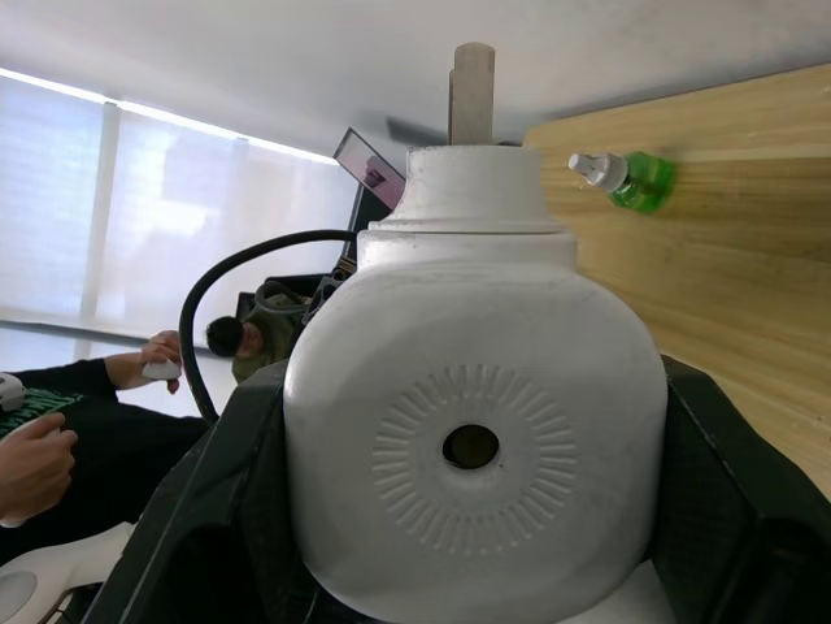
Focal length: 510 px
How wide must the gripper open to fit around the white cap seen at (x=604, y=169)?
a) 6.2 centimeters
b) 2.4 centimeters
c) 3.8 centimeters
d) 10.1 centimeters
b
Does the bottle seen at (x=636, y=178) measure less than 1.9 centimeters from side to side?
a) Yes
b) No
b
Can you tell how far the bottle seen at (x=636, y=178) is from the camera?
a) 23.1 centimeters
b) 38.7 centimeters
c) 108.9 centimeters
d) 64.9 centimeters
b
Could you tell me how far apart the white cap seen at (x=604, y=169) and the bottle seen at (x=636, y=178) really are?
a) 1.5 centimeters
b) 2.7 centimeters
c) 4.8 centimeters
b
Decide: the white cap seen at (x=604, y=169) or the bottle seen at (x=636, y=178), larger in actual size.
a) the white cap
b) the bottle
b
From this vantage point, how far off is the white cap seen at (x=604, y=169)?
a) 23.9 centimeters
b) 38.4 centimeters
b
